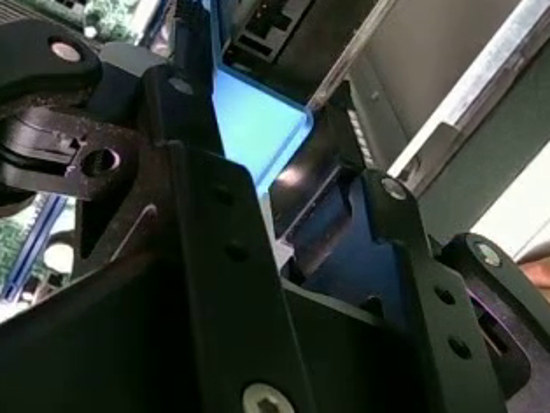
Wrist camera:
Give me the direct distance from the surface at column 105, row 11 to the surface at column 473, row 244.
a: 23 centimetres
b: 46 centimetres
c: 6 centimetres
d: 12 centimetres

a

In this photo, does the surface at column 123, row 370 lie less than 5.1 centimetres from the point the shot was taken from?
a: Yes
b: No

b

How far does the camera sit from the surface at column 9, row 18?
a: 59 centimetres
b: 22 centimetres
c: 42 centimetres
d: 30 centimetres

d

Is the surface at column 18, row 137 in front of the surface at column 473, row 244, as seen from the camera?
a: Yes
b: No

a

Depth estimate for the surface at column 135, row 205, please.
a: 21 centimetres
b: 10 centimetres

b

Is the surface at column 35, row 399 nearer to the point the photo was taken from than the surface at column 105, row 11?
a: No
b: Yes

b

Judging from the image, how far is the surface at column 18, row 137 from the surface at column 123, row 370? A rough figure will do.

4 centimetres.

